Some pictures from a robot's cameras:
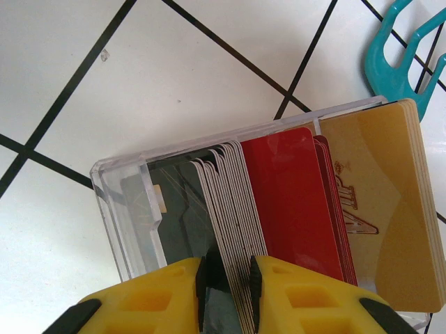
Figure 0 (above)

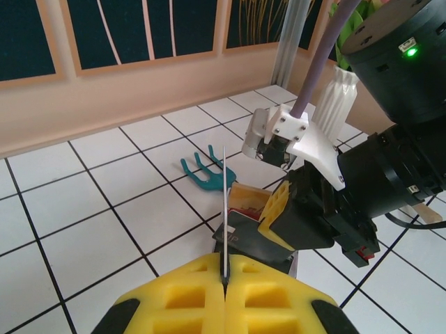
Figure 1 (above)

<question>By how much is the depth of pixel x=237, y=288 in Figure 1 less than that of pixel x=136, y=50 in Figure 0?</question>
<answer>6.7 centimeters.</answer>
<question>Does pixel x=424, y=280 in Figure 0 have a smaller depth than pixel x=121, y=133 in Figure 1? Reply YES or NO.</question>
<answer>YES.</answer>
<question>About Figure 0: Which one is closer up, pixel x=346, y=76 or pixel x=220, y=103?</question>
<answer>Pixel x=220, y=103.</answer>
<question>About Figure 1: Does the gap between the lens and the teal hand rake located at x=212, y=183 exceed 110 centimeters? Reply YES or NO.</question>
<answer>NO.</answer>
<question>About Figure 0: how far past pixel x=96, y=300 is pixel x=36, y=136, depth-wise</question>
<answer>5.5 centimeters.</answer>
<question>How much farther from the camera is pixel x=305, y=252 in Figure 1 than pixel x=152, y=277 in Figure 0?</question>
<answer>31.7 centimeters.</answer>
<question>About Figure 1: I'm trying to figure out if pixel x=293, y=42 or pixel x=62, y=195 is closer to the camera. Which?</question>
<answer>Pixel x=62, y=195.</answer>
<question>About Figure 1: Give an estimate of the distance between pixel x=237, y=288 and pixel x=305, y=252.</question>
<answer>35.4 centimeters.</answer>
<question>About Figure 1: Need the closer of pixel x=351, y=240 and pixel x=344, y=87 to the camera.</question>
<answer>Pixel x=351, y=240.</answer>
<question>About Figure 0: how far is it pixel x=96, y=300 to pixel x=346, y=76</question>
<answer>19.5 centimeters.</answer>
